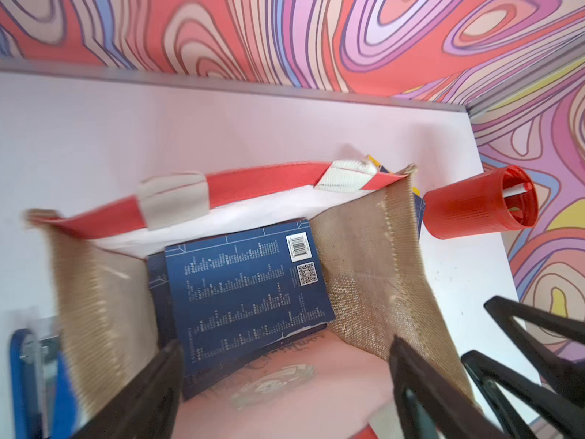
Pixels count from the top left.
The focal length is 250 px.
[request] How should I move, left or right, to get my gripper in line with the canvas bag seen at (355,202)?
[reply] right
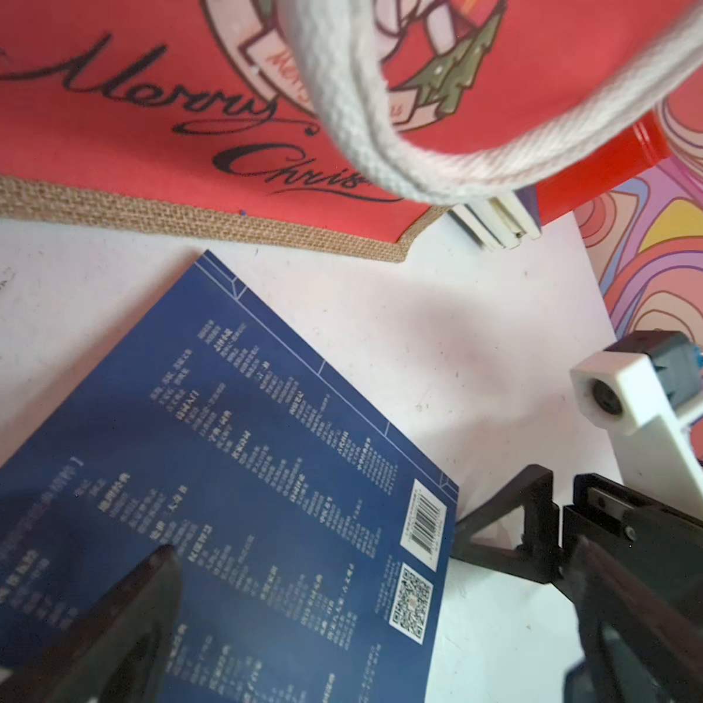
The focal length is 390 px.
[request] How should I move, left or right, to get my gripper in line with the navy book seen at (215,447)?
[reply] left
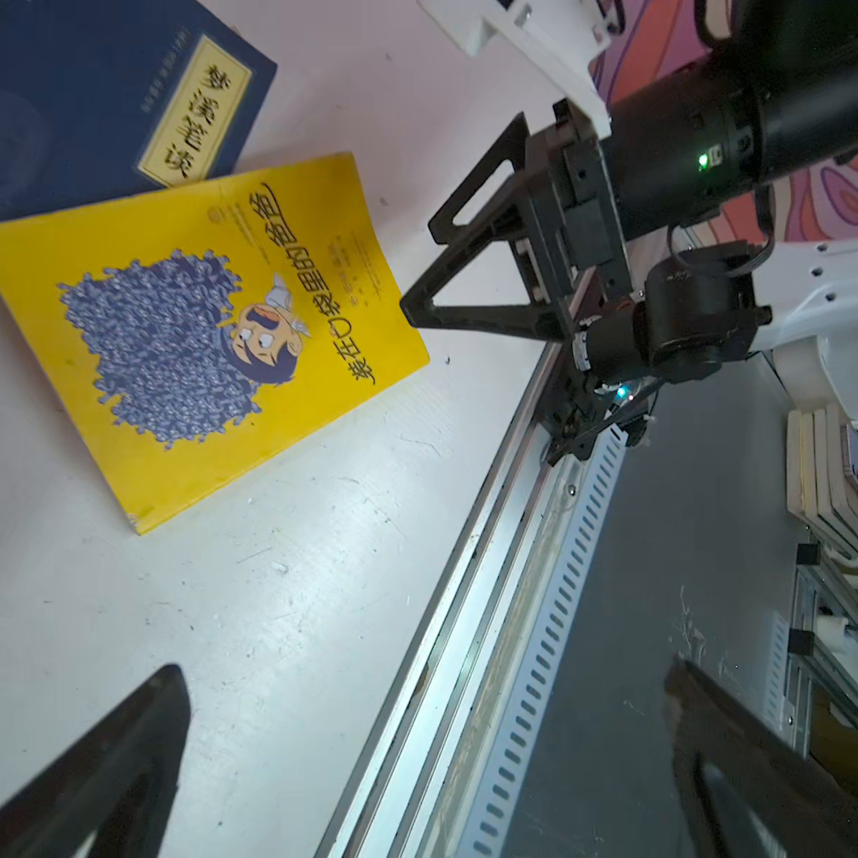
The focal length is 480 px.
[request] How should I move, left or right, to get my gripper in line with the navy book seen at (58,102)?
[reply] left
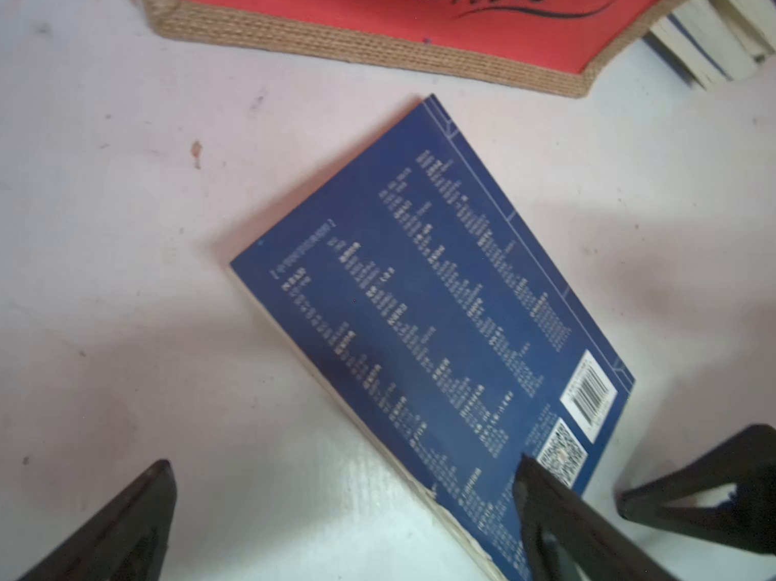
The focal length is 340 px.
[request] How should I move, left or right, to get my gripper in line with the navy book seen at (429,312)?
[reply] right
